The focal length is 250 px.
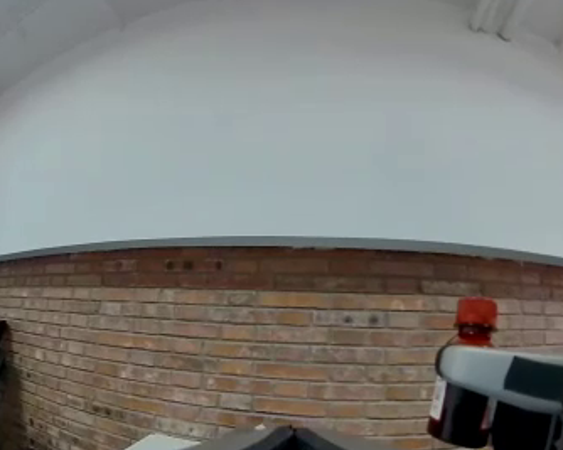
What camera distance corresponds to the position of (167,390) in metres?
0.717

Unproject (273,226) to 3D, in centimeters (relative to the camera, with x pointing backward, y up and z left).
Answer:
(-75.7, -0.4, 2.2)

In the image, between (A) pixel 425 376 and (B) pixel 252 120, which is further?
(B) pixel 252 120

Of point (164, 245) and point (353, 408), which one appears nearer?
point (353, 408)

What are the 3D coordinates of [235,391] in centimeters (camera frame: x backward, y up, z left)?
(-69.3, -52.8, 15.8)

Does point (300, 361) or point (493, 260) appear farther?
point (493, 260)

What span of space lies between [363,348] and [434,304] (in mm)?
287

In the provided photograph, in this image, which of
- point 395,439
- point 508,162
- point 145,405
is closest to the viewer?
point 395,439

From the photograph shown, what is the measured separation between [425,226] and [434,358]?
42.6 centimetres

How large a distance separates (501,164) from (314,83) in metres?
0.733

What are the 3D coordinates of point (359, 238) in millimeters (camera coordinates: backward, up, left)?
(-722, -33, -224)

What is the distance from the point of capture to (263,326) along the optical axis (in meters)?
0.775

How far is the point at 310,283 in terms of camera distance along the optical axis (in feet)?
2.671

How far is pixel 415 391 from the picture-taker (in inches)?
24.67

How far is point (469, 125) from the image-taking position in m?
0.829

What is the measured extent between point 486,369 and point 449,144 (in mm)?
916

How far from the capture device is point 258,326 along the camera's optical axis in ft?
2.548

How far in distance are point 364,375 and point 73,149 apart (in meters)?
1.579

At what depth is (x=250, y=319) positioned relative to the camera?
789 millimetres

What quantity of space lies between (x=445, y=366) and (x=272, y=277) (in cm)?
73.7

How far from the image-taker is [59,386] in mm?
761

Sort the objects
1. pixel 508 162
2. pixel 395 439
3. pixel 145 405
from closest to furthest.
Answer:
pixel 395 439 → pixel 145 405 → pixel 508 162

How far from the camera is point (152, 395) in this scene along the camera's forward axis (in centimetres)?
71.4
